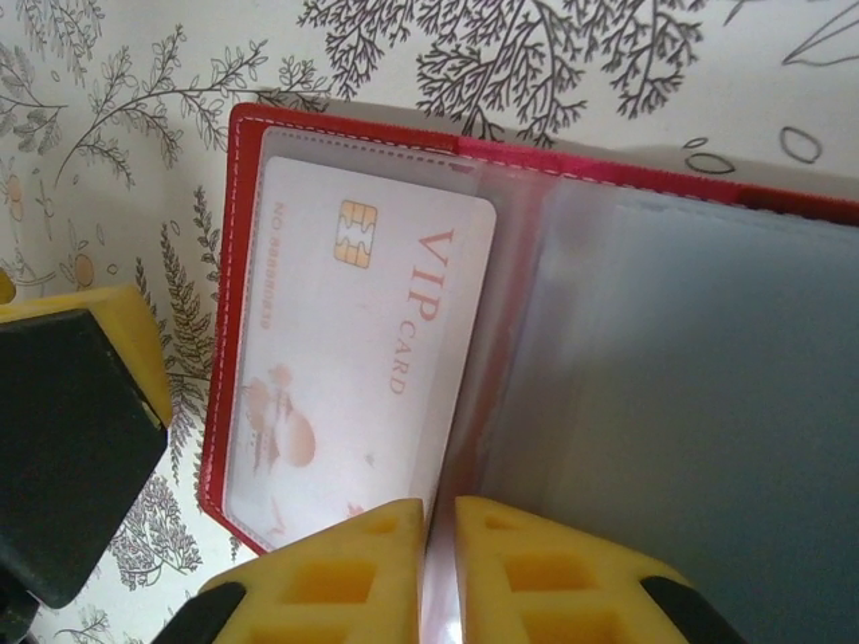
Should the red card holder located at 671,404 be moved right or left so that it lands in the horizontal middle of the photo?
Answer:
left
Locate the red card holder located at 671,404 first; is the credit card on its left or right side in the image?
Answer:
left
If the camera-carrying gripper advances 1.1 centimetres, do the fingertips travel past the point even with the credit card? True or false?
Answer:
false
